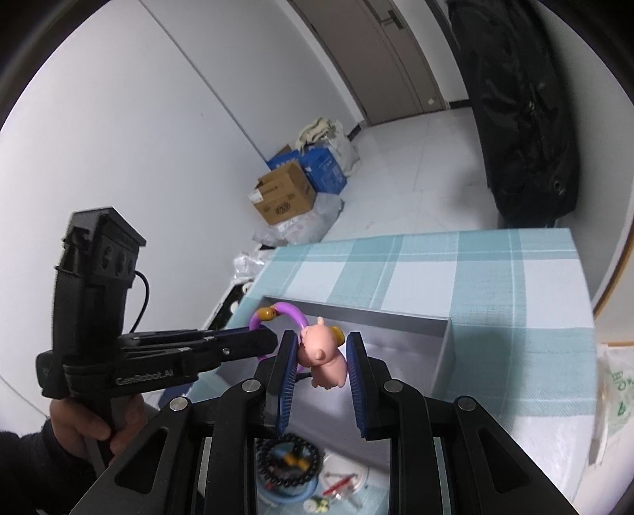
Prompt: For this photo, is the pink pig charm at <323, 355> or the spot at pixel <335, 177> closer to the camera?
Response: The pink pig charm at <323, 355>

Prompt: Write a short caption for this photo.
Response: Gripper holding a pink pig charm

Prompt: From the camera's point of view, is the spot at pixel <419, 351> or the spot at pixel <217, 200> farther away?
Response: The spot at pixel <217, 200>

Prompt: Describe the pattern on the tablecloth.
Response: It has a pale blue-green and white checked pattern.

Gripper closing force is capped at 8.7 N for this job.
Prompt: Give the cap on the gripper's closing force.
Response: 8.7 N

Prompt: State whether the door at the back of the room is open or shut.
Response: The door is shut.

